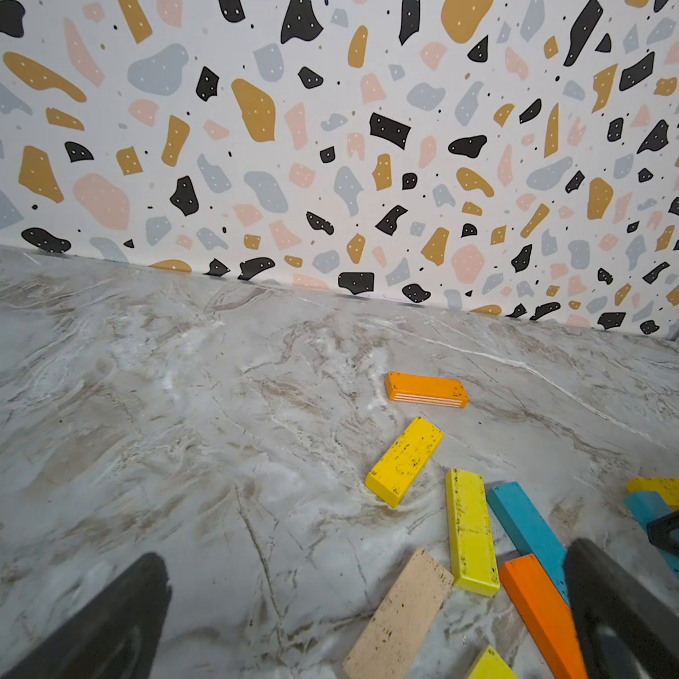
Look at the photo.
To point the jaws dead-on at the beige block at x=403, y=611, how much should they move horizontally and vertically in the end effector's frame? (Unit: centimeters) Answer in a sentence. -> The in-plane displacement from the gripper axis to the beige block at x=403, y=611 amounts to 3.1 cm to the right and 14.7 cm down.
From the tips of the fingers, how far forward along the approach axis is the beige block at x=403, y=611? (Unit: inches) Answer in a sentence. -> The beige block at x=403, y=611 lies ahead of the gripper tips, along the gripper axis, by 3.0 in.
